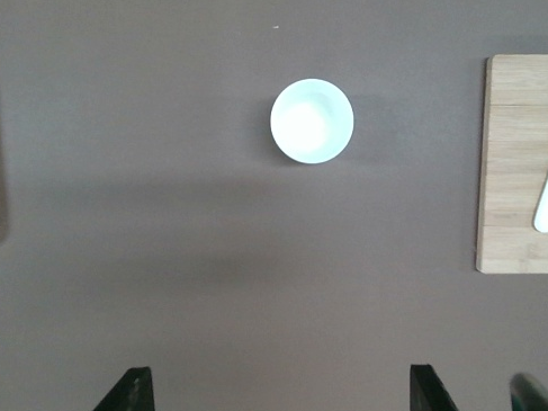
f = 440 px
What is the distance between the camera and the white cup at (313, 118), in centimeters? 46.5 cm
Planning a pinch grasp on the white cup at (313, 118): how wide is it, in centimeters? 8.1 cm
